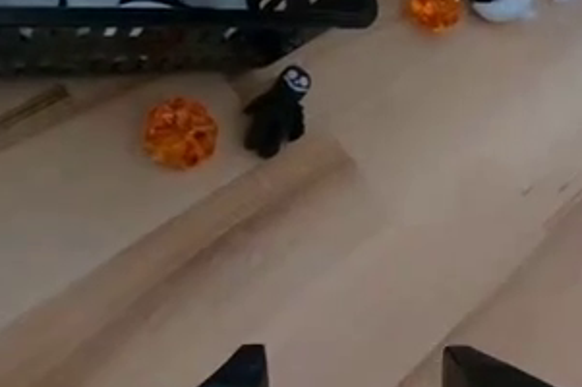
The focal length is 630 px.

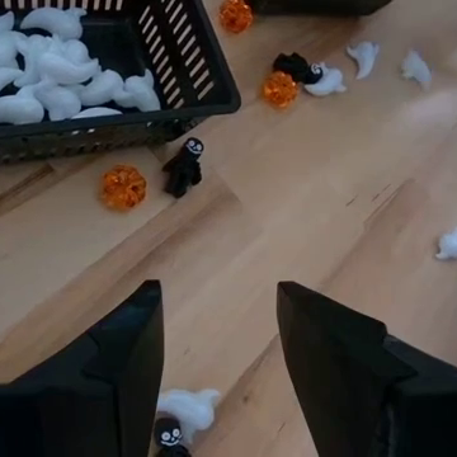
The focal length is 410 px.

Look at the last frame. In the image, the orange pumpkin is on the left.
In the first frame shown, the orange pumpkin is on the left.
